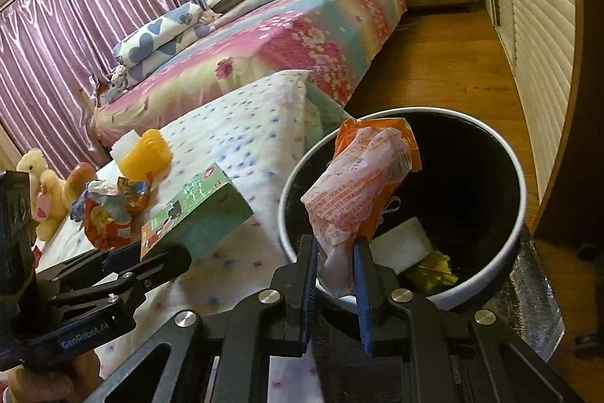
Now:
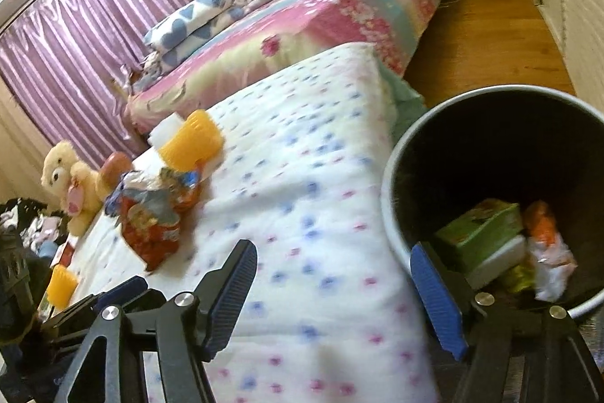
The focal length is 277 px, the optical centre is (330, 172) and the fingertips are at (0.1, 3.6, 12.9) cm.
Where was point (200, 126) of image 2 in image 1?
[153, 143]
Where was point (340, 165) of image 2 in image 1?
[251, 177]
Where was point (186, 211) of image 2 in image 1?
[136, 214]
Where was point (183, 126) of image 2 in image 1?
[138, 142]
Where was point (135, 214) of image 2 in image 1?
[96, 214]
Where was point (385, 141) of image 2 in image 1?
[296, 158]
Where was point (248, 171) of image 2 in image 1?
[186, 182]
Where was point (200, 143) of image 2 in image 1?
[151, 158]
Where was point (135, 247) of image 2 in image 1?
[95, 243]
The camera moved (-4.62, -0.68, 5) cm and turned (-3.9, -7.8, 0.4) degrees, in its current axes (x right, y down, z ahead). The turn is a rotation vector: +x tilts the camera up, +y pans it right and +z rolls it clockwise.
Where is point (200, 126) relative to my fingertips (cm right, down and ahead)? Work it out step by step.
Match in image 1: (153, 143)
Lens distortion: too large to triangulate
Depth ≈ 30.1 cm
Right of the camera ≈ -15.4 cm
Down from the camera ≈ -5.5 cm
From the fingertips = (right, down, depth) - fingertips = (-15.4, -5.5, 30.1) - (0.1, 3.6, 12.9) = (-15.5, -9.1, 17.2) cm
Between the fingers? no
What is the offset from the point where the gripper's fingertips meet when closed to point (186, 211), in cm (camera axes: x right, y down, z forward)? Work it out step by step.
Match in image 1: (136, 214)
Lens distortion: too large to triangulate
Depth ≈ 26.6 cm
Right of the camera ≈ -15.5 cm
Down from the camera ≈ 4.1 cm
From the fingertips = (right, down, depth) - fingertips = (-15.5, 4.1, 26.6) - (0.1, 3.6, 12.9) = (-15.6, 0.5, 13.7) cm
Between the fingers? no
